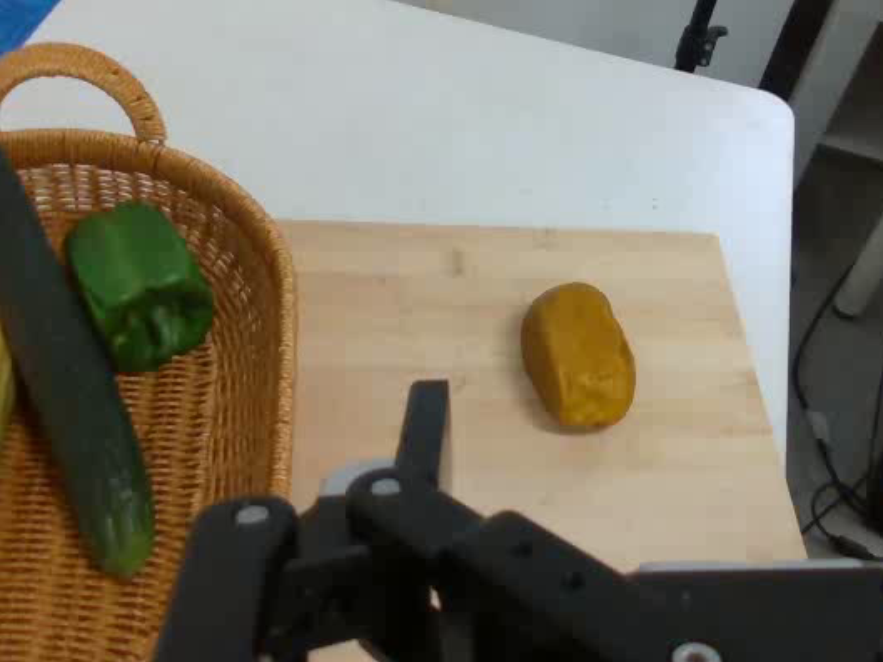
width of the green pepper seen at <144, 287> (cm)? 5.8 cm
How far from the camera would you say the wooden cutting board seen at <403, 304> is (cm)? 64.0 cm
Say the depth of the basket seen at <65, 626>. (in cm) 48.5 cm
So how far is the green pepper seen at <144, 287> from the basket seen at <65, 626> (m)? 0.171 m
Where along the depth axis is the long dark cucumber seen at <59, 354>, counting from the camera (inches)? 20.1 in
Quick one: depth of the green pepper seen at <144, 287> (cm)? 53.6 cm
